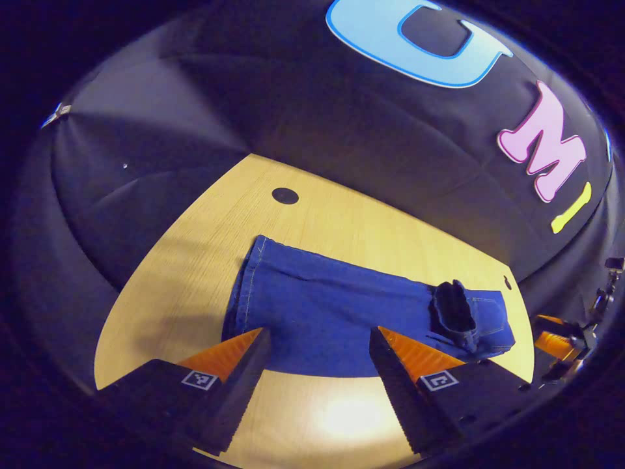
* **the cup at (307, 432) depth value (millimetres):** not in this picture
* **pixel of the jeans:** (323, 312)
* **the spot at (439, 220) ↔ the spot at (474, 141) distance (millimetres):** 275
